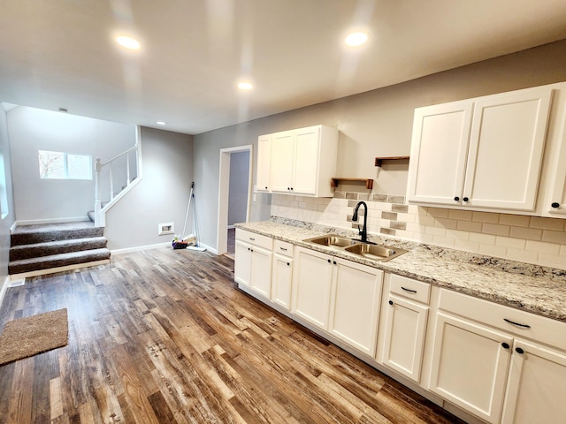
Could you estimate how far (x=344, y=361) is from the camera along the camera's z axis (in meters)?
2.11

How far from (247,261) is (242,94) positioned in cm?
201

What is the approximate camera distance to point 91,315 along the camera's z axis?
8.66ft

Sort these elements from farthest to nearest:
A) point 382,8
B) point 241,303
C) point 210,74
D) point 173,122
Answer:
point 173,122 > point 241,303 > point 210,74 > point 382,8

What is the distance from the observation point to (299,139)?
2.84 metres

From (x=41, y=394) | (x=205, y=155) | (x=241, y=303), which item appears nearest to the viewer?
(x=41, y=394)

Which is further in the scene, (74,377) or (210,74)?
(210,74)

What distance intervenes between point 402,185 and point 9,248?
17.6 ft

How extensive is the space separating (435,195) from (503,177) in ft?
1.32

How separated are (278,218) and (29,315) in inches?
116

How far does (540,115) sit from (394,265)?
125 cm

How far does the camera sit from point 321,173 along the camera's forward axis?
271 centimetres

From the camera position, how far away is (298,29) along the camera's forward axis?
160 cm

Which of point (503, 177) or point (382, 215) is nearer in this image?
point (503, 177)

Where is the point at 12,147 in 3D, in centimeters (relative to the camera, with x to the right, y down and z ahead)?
(-497, -120, 452)

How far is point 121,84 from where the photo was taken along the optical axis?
106 inches

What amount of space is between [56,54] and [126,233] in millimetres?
3422

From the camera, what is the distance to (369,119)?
2545 millimetres

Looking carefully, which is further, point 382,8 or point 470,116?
point 470,116

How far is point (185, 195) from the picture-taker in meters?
5.53

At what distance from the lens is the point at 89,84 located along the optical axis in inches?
107

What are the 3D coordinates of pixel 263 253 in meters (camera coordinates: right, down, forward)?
(-0.23, 0.48, 2.89)

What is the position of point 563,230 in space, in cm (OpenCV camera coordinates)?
(183, 12, 160)
